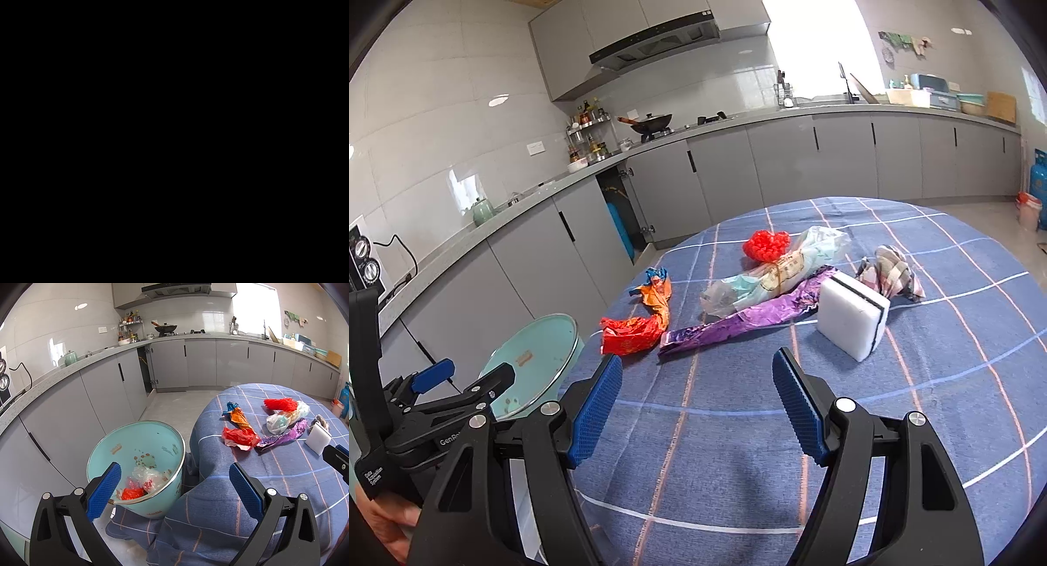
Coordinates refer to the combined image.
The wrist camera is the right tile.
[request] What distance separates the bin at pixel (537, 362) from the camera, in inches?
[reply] around 17.5 inches
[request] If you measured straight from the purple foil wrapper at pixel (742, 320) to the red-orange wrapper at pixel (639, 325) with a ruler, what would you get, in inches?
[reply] around 3.9 inches
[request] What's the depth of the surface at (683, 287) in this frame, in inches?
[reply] around 13.6 inches
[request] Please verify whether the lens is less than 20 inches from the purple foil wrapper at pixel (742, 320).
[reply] yes
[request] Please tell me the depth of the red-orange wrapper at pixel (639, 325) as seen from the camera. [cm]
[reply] around 26.2 centimeters
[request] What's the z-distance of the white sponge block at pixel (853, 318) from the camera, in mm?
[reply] around 170 millimeters
